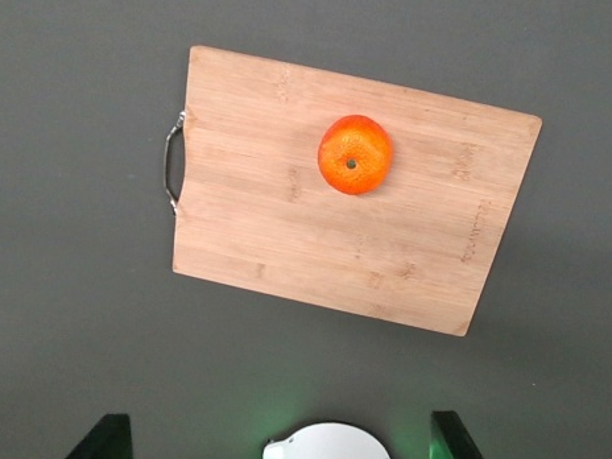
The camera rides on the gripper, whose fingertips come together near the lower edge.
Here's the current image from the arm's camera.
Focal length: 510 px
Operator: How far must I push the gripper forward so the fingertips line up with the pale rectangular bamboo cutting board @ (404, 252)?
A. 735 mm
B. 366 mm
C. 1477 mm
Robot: B
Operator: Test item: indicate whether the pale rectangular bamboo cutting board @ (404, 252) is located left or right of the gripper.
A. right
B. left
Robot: A
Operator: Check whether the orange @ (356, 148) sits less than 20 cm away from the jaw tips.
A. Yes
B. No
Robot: B
